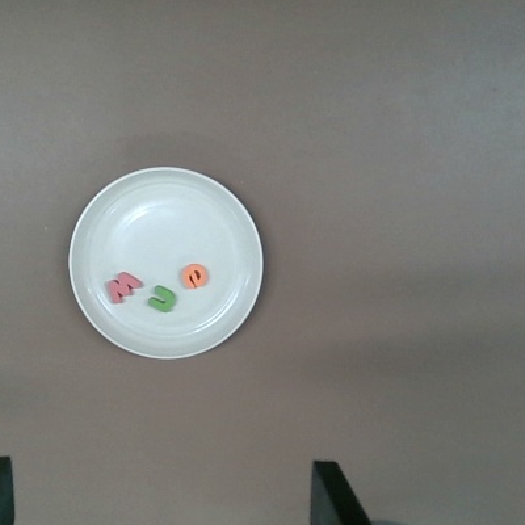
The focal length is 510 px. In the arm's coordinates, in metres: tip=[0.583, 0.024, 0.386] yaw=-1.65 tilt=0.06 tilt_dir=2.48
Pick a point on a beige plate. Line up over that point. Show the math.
Beige plate: pixel (164, 211)
Where the gripper would land: (197, 284)
Gap right in the image ≈ -0.033 m
Gap up in the image ≈ 0.077 m
Image right, in the arm's axes = (cos(yaw), sin(yaw)) = (cos(-1.65), sin(-1.65)) = (-0.079, -0.997)
Image up, in the arm's axes = (-sin(yaw), cos(yaw)) = (0.997, -0.079)
Move = gap right × image right + gap up × image up = -0.033 × (-0.079, -0.997) + 0.077 × (0.997, -0.079) = (0.079, 0.027) m
Goal = tip + move = (0.583, 0.024) + (0.079, 0.027) = (0.662, 0.051) m
Distance to move = √(0.079² + 0.027²) = 0.083 m
Lined up before moving (within 0.02 m)? 0.083 ≥ 0.02, so no
